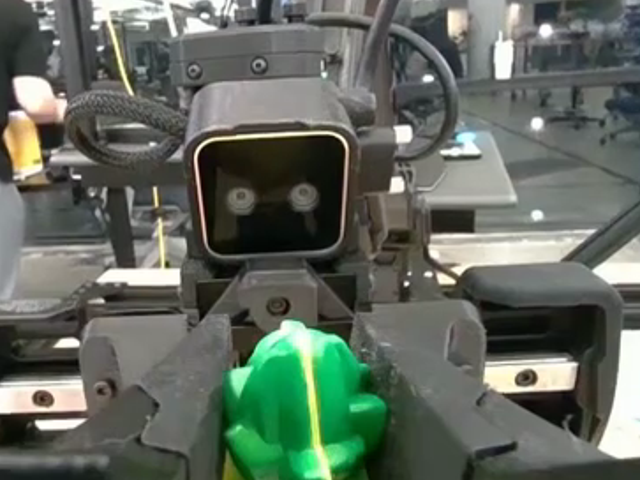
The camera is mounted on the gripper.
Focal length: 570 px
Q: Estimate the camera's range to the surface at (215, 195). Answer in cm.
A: 15.9
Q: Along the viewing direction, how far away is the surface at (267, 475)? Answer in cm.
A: 7.7
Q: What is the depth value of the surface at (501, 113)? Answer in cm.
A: 351.5
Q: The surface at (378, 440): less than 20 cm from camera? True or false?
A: true
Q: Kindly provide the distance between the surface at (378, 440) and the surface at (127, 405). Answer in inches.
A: 1.5
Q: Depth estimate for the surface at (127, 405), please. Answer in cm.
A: 6.6
